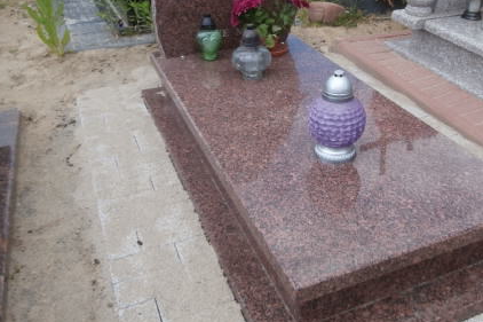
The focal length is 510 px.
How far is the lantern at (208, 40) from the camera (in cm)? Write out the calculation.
Endpoints: (214, 19), (203, 58)
True size ~ 19.3 cm
Size in the image = sqrt((214 - 203)**2 + (58 - 19)**2) = 41 px
Depth = focal length * true size / size in the image = 510 * 19.3 / 41 = 240.1 cm
